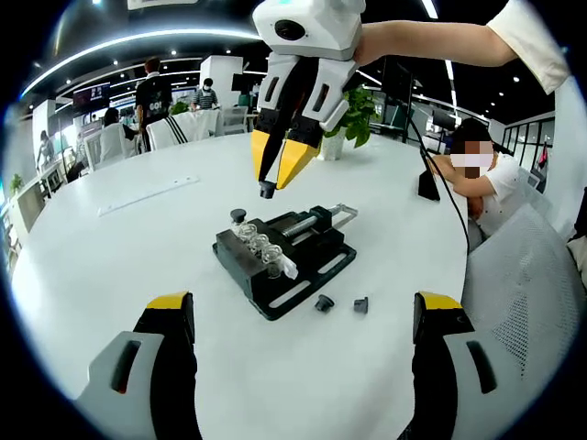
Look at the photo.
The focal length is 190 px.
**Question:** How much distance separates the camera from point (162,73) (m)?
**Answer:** 3.50

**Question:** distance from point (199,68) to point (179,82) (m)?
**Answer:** 0.77

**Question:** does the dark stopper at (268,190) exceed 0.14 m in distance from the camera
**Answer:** yes

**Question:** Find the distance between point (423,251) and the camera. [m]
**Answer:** 0.28

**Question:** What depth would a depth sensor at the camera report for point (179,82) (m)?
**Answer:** 4.01

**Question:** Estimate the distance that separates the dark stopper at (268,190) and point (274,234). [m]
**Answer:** 0.07

